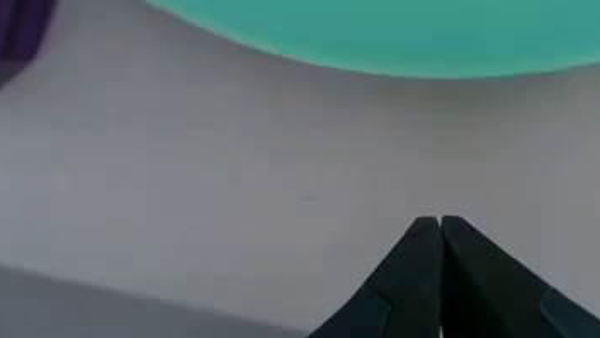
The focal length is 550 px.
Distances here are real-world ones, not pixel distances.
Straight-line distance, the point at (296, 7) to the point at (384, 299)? 2.9 inches
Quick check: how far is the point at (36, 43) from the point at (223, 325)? 3.4 inches
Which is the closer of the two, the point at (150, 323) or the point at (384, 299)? the point at (384, 299)
